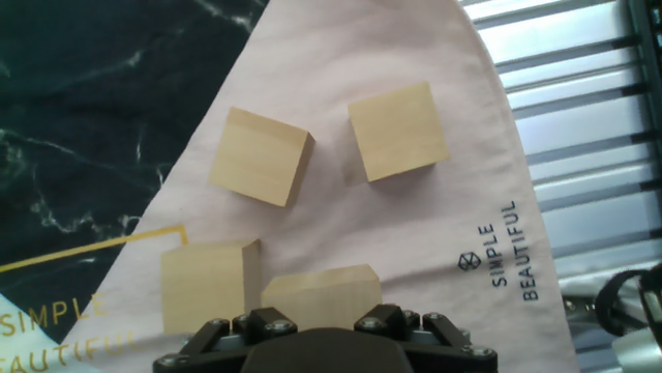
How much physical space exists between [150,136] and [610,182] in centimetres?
38.5

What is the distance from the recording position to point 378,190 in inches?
15.35

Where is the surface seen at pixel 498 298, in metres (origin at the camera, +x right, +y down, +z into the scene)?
(0.133, 0.095, 0.381)

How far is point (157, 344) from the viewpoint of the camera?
1.302 feet

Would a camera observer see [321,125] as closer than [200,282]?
No

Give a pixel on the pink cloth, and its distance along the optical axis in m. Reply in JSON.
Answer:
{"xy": [454, 197], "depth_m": 0.385}

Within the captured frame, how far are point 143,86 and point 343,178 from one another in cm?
19.0

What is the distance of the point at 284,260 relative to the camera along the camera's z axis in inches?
15.50

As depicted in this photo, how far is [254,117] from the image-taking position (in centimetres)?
33.9

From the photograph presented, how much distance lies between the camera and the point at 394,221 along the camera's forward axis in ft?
1.27

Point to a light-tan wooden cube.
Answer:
(322, 293)

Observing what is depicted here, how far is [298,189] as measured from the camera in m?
0.38

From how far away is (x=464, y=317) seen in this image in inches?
15.12

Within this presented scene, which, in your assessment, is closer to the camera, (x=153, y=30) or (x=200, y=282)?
(x=200, y=282)

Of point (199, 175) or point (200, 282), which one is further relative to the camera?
point (199, 175)

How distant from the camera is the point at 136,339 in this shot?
15.66 inches

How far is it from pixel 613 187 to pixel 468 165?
11.9 cm

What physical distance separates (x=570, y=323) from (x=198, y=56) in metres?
0.38

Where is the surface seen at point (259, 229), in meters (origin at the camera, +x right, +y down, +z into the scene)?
(-0.064, 0.040, 0.396)
